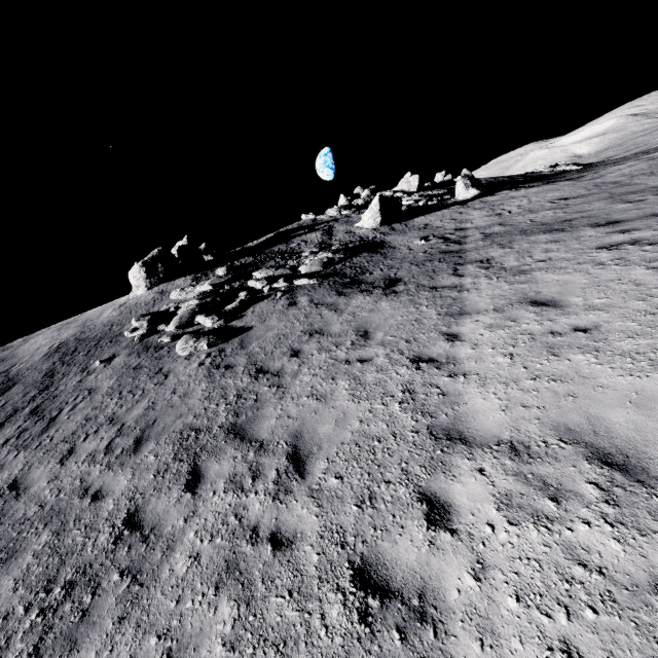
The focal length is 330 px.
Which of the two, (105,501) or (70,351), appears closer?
(105,501)

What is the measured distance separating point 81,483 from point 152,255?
686 inches

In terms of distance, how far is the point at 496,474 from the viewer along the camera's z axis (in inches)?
155

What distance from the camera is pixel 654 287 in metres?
5.82

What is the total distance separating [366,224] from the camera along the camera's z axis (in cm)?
2209

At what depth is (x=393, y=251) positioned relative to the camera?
16.3m

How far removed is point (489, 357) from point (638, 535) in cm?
340

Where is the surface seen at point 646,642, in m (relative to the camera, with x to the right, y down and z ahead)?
(2.24, 2.21, 2.32)

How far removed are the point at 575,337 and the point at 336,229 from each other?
19796mm

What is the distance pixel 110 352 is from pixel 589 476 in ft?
50.3

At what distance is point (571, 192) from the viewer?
15.7m

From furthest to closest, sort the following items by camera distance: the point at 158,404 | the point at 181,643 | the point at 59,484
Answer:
the point at 158,404 > the point at 59,484 > the point at 181,643

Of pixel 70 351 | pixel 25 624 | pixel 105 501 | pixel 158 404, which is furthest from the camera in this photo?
pixel 70 351

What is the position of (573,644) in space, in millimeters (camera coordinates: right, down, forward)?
(1832, 2365, 2469)

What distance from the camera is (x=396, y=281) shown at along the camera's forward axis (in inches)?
472

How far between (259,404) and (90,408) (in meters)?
5.82

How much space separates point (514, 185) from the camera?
85.7 feet

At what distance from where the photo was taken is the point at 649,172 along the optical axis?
14.3m

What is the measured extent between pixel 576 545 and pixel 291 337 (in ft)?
26.6

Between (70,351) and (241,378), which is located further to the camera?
(70,351)

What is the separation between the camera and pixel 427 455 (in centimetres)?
459

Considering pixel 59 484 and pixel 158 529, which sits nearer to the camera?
pixel 158 529

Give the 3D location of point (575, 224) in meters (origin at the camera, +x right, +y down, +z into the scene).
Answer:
(8.03, -3.40, 10.73)
